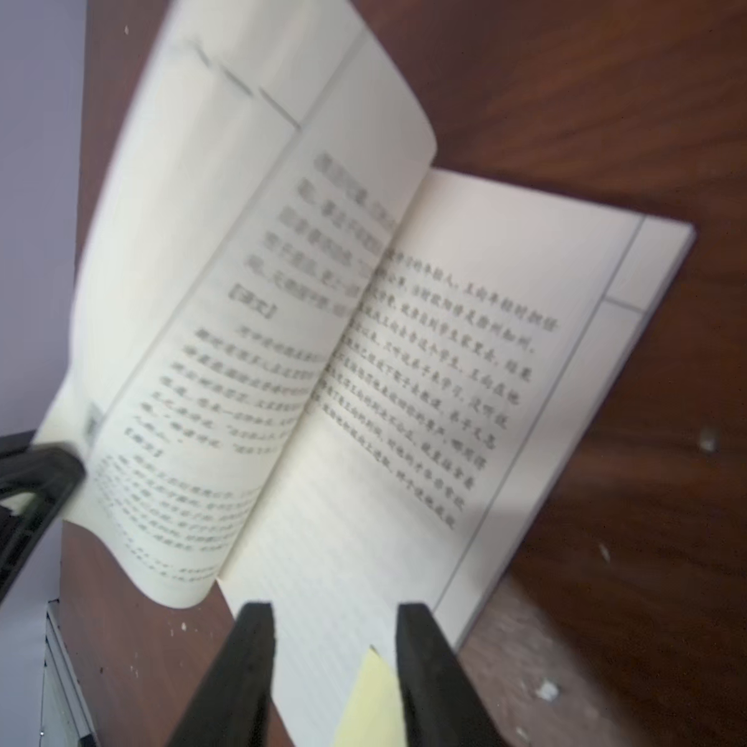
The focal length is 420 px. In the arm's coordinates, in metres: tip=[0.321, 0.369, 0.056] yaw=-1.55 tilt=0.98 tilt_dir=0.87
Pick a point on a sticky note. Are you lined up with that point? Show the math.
Sticky note: at (371, 704)
Spot straight below the gripper: (417, 576)
Offset right in the picture ~ -0.019 m
Offset up in the picture ~ -0.041 m
Picture right, in the arm's axes = (cos(yaw), sin(yaw)) = (cos(-1.55), sin(-1.55)) = (0.021, -1.000)
Picture up, in the arm's axes = (-sin(yaw), cos(yaw)) = (1.000, 0.021)
Move = offset right * picture right + offset up * picture up = -0.019 * (0.021, -1.000) + (-0.041) * (1.000, 0.021) = (-0.041, 0.018) m
Goal = tip + move = (0.321, 0.369) + (-0.041, 0.018) = (0.280, 0.387) m
Length of the move = sqrt((-0.041)**2 + 0.018**2) = 0.045 m
Lined up (within 0.02 m)? 0.045 >= 0.02, so no
